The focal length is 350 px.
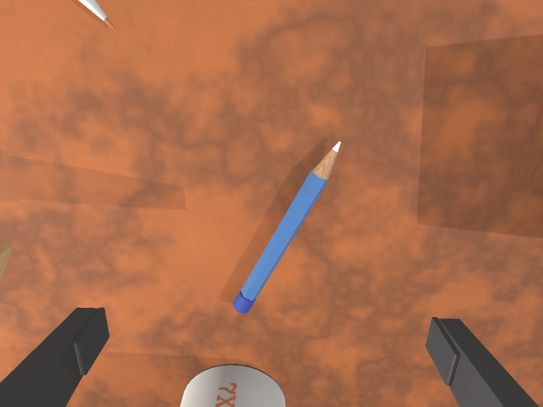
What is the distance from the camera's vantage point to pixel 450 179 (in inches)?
6.92

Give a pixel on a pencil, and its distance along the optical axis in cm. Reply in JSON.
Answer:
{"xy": [286, 231], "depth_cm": 17.7}

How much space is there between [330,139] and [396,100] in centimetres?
3.4

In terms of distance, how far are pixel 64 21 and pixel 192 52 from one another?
0.06 m

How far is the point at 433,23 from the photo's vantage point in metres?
0.15

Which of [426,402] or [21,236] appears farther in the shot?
[426,402]

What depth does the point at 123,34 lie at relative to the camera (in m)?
0.15

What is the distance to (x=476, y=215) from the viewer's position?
7.20 inches

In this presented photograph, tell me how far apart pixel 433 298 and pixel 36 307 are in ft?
0.76

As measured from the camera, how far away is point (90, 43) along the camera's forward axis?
0.15m

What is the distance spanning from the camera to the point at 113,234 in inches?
7.45

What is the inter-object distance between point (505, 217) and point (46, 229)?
0.794 ft

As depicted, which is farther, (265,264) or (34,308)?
(34,308)

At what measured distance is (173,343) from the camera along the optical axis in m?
0.22

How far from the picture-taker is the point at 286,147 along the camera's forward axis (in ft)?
0.56

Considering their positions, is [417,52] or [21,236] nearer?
[417,52]

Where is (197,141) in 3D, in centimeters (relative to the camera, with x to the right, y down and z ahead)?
(-3.6, -3.0, 17.0)

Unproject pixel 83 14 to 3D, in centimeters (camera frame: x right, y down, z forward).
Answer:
(-8.0, -8.1, 15.0)
